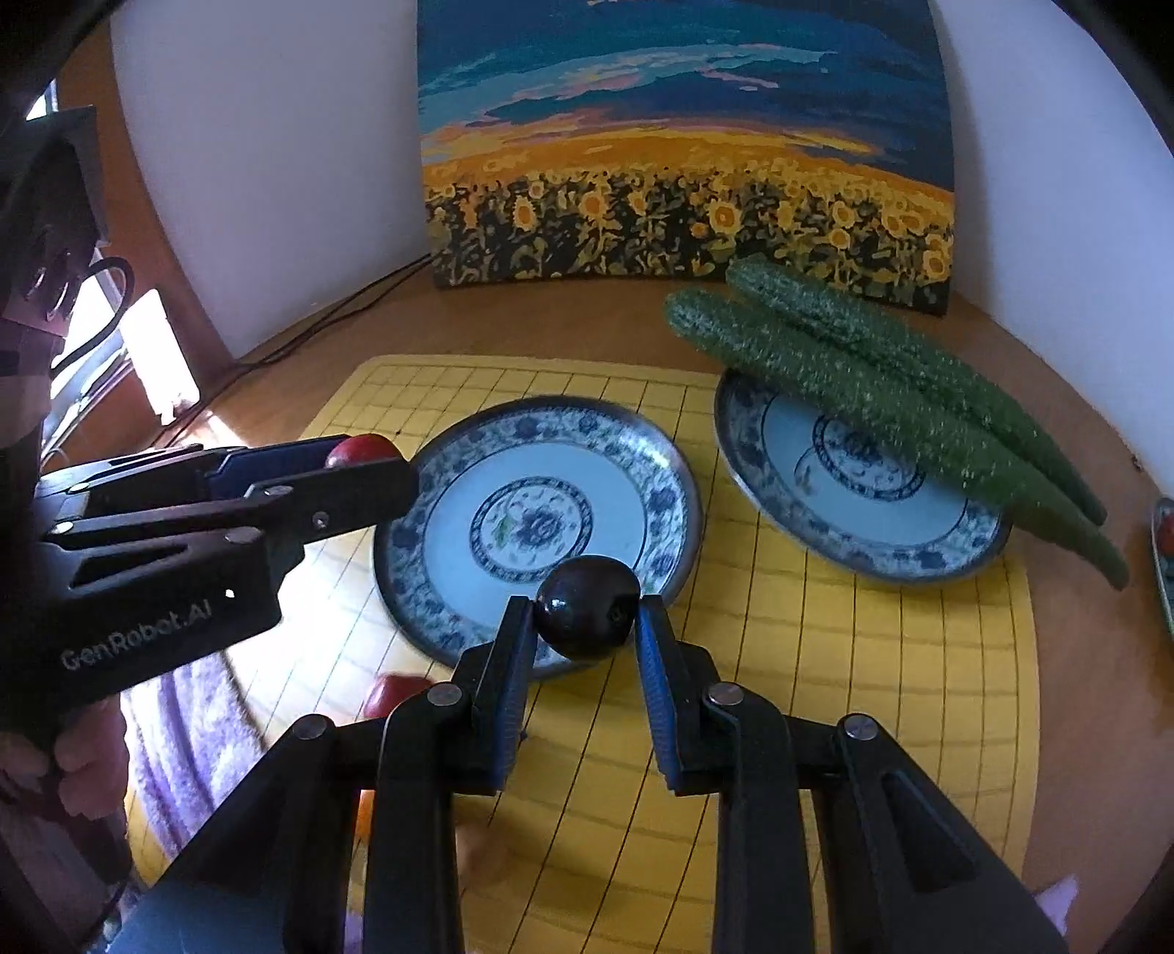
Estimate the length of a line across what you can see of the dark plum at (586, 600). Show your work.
True span: about 2.8 cm
Edge pixels: (574, 658), (597, 555)
Span in the image = sqrt((597 - 574)^2 + (658 - 555)^2) = 106 px
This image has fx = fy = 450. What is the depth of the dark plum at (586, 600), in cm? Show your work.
Depth = focal length * true span / span in the image = 450 * 2.8 / 106 = 11.9 cm
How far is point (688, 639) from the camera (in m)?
0.165
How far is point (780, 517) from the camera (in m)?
0.172
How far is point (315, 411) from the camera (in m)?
0.303
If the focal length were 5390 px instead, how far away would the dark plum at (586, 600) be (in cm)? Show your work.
Depth = focal length * true span / span in the image = 5390 * 2.8 / 106 = 142.4 cm
